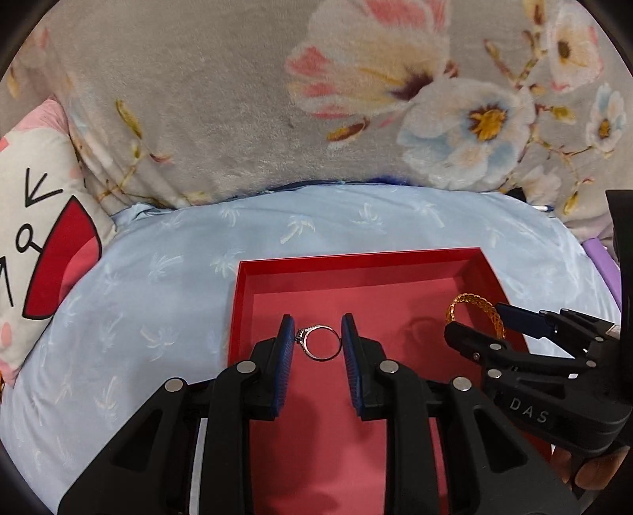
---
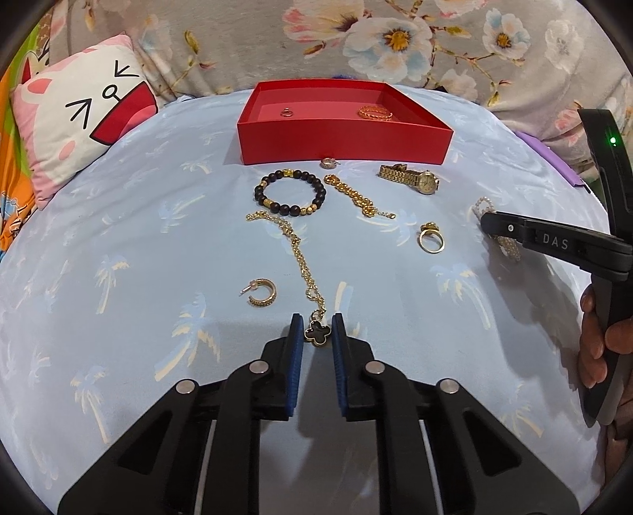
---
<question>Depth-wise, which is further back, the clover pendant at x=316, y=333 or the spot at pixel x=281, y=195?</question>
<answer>the spot at pixel x=281, y=195</answer>
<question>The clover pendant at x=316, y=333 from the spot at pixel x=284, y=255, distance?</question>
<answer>5.9 cm</answer>
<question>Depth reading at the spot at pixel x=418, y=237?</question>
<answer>17.5 cm</answer>
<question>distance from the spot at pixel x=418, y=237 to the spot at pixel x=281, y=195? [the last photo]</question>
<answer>11.9 cm</answer>
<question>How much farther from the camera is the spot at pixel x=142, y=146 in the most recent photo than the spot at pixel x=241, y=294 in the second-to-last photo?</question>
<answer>11.8 cm</answer>
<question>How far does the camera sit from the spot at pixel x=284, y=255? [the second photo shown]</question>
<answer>16.1 cm</answer>
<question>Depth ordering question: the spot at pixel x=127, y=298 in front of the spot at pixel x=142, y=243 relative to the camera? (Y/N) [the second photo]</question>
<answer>Y</answer>
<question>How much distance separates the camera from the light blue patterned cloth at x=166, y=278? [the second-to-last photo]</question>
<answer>24.2 cm</answer>
